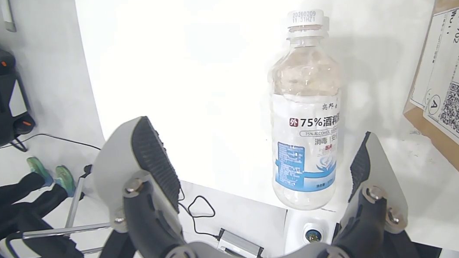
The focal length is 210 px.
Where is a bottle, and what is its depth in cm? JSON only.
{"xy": [304, 81], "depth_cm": 16.1}
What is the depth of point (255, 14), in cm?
20.4
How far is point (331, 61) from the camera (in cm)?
16.8
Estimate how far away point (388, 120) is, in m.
0.210
